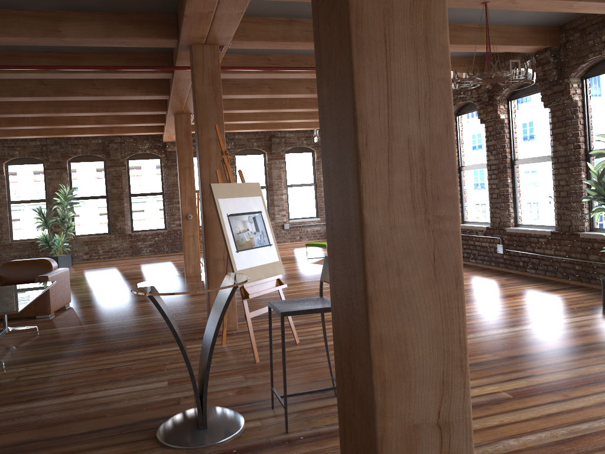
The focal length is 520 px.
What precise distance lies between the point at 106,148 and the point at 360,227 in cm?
1380

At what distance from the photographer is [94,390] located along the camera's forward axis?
13.3 feet

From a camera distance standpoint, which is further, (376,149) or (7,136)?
(7,136)

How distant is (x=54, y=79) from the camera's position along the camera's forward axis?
7.86 m

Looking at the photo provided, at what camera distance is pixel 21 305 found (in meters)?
4.84

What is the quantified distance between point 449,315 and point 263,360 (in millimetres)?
3379

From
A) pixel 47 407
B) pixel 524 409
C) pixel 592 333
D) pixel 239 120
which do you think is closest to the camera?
pixel 524 409

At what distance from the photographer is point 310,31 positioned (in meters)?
5.90

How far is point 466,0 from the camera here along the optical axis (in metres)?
4.90

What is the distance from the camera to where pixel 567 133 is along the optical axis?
6.88 m

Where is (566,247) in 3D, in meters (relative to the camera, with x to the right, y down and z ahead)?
(3.55, 0.60, 7.02)

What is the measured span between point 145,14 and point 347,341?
16.1ft

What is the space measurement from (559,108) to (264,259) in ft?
15.3

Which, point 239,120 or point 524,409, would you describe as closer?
point 524,409

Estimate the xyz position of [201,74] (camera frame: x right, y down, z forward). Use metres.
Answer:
(-1.08, -1.36, 5.57)

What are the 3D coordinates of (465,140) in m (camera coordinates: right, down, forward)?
(2.94, -1.13, 9.44)

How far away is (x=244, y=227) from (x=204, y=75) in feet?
5.97

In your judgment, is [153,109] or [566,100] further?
[153,109]

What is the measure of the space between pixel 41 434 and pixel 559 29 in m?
7.17

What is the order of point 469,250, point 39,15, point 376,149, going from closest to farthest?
point 376,149 < point 39,15 < point 469,250

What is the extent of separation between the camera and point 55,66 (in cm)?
592

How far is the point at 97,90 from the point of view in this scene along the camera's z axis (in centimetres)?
803

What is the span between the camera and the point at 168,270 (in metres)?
11.1
